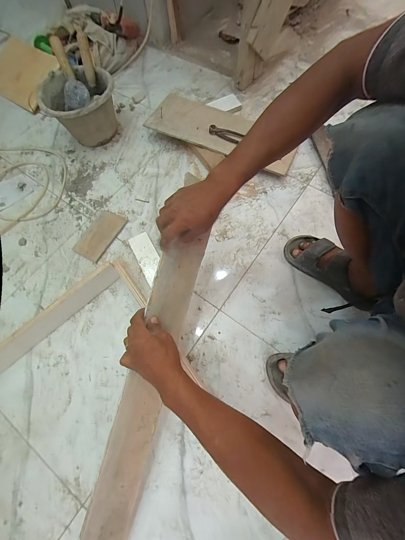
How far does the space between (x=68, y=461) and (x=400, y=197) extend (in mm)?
777

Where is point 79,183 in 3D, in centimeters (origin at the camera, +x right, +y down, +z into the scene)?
(-41.1, -29.0, 76.8)

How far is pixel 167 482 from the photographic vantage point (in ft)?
1.585

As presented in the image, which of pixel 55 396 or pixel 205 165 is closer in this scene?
pixel 55 396

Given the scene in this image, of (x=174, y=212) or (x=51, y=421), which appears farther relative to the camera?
(x=51, y=421)

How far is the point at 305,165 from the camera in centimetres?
75.5

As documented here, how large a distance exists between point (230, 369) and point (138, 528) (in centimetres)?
35.0

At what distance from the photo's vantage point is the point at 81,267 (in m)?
0.662

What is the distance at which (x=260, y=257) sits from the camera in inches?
25.64

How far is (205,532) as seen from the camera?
0.447m

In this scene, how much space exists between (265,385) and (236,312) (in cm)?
18.2

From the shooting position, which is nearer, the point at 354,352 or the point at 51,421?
the point at 354,352

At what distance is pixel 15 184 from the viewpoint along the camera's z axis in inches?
30.12

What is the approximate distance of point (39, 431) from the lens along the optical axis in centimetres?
52.2

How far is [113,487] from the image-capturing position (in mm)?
394

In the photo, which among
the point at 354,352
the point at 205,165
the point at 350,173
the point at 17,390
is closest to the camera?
the point at 354,352

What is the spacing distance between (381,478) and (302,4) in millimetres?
1564

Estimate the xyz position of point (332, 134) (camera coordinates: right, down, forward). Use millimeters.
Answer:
(173, -180, 306)

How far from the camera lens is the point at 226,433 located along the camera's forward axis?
0.946 ft

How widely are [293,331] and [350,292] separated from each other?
17.0cm

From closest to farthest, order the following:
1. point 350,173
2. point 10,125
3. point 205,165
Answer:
point 350,173 → point 205,165 → point 10,125

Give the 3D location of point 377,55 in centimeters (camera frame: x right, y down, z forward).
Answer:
(19.2, -23.4, 25.1)

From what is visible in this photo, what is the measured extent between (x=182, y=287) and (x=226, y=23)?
1.340 meters
